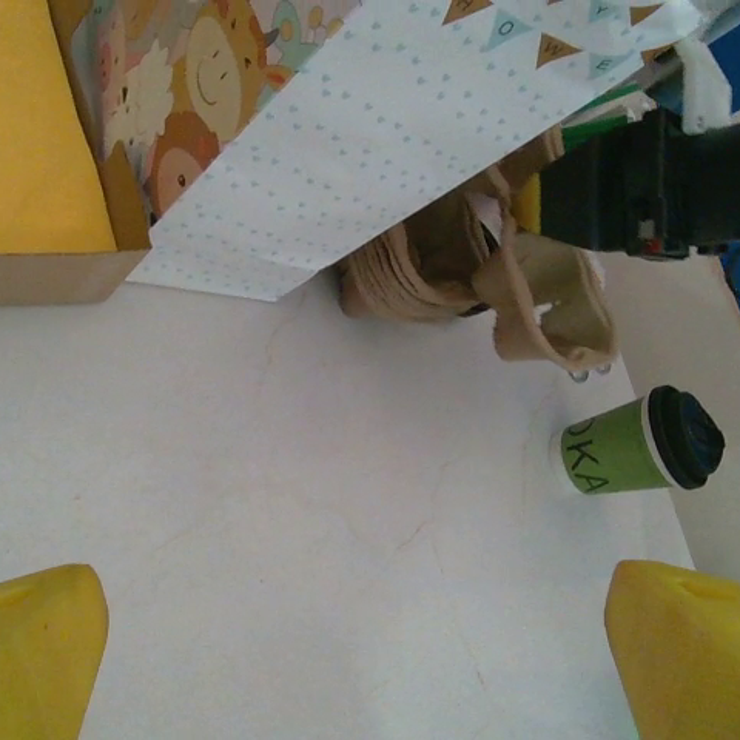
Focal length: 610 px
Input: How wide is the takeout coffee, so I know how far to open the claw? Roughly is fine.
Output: 76 millimetres
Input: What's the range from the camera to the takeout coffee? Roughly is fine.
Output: 488 millimetres
